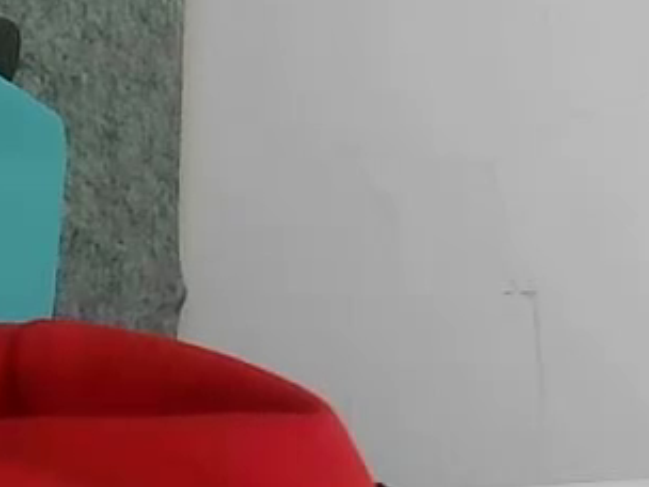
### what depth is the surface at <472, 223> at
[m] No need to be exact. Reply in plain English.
The surface at <472, 223> is at a depth of 0.47 meters.

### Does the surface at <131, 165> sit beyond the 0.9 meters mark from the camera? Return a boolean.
false

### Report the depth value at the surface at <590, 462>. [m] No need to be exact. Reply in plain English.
The photo places the surface at <590, 462> at a depth of 0.43 meters.

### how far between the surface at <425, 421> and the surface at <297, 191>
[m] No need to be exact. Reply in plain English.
The surface at <425, 421> and the surface at <297, 191> sit about 0.13 meters from each other.

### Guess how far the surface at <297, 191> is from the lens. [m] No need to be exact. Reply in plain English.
In this image, the depth of the surface at <297, 191> is roughly 0.50 meters.

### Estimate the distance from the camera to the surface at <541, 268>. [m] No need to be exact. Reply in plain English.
From the lens, the surface at <541, 268> is about 0.45 meters away.

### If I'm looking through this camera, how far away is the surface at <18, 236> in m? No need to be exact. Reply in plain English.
Measured from the camera, the surface at <18, 236> is 0.31 meters away.

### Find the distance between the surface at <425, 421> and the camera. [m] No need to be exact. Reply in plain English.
The camera sees the surface at <425, 421> at a depth of 0.45 meters.

